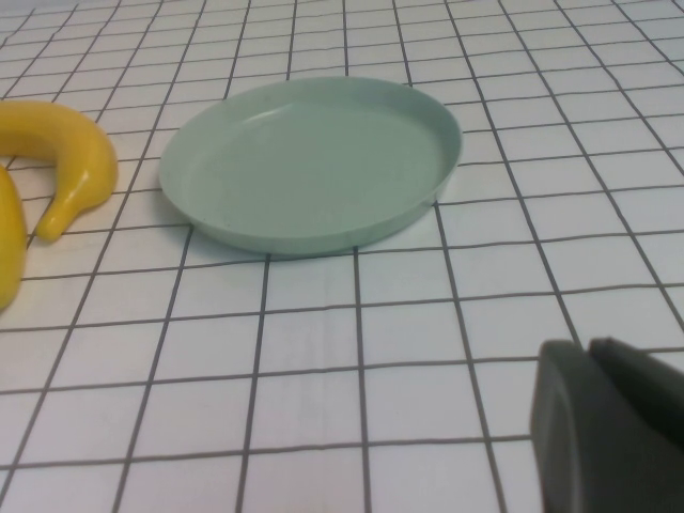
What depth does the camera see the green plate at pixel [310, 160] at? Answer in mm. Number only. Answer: 417
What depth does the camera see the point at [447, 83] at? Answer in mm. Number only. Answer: 513
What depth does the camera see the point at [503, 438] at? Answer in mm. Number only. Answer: 254
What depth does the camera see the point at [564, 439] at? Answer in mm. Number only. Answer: 82
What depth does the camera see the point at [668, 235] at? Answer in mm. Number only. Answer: 345
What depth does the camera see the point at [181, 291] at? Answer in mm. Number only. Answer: 333
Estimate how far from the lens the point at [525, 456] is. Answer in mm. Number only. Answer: 247
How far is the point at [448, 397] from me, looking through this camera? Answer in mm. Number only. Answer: 271
